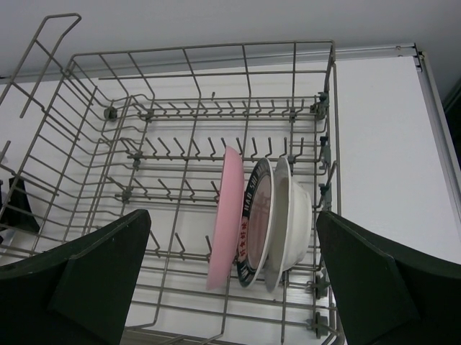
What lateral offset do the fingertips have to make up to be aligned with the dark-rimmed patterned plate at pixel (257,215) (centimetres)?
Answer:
3.3 centimetres right
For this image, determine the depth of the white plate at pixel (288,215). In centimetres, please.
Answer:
approximately 30.4 centimetres
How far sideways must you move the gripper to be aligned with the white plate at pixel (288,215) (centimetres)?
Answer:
6.0 centimetres right
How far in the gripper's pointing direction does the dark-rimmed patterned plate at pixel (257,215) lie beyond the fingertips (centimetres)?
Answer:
approximately 12.8 centimetres
